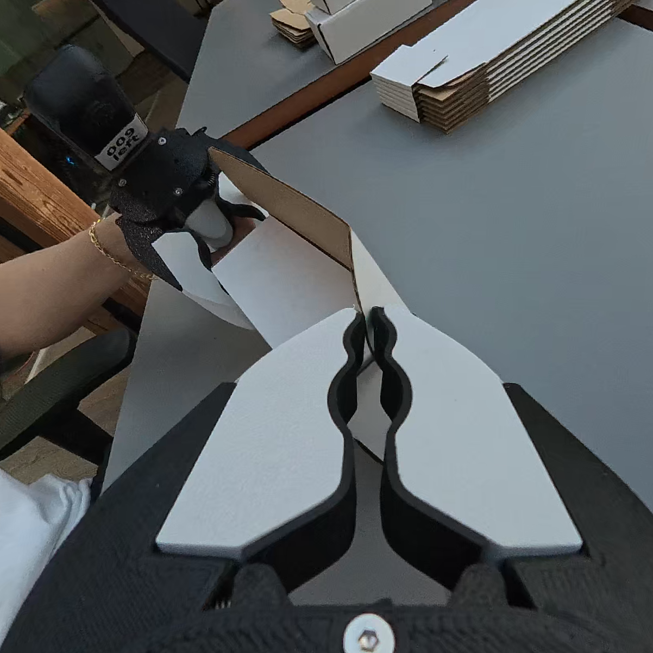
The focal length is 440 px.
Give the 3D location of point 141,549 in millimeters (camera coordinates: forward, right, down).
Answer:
(66, -26, 32)

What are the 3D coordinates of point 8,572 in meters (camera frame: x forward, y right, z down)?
(0.362, -0.243, 0.191)

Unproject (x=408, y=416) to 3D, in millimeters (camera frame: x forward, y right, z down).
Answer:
(85, 17, 18)

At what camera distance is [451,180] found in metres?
0.391

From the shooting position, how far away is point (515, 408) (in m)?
0.084

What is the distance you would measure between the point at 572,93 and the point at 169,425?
0.459 m

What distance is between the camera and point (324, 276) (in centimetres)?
20.3

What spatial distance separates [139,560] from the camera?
6.4 cm

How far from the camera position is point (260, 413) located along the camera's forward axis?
89 millimetres

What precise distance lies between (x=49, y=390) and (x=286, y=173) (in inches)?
15.90

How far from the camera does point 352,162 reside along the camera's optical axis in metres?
0.500

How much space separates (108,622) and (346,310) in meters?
0.084

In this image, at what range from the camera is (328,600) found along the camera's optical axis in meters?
0.228

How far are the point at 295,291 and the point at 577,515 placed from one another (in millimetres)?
163

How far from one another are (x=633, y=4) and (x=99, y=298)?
0.608 metres

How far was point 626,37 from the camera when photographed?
15.31 inches

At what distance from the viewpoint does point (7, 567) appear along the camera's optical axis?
1.192 ft
